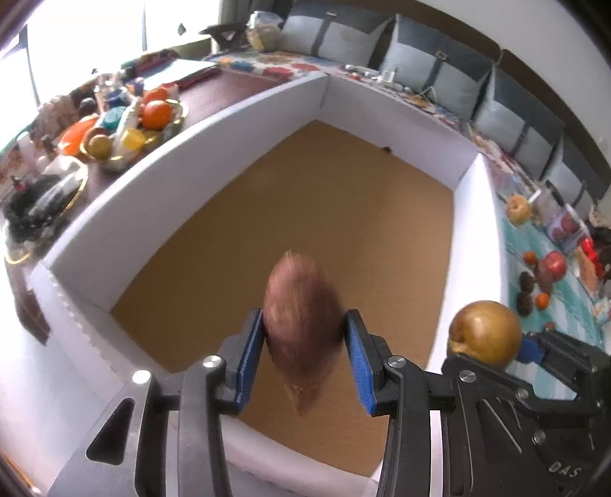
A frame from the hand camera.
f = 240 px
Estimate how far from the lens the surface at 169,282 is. 19.9 centimeters
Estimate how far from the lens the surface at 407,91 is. 93.9 centimeters
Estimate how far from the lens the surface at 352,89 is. 32.8 centimeters
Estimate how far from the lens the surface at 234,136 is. 23.9 centimeters
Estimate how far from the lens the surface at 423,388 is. 6.1 centimeters
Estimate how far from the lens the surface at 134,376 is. 6.1 centimeters
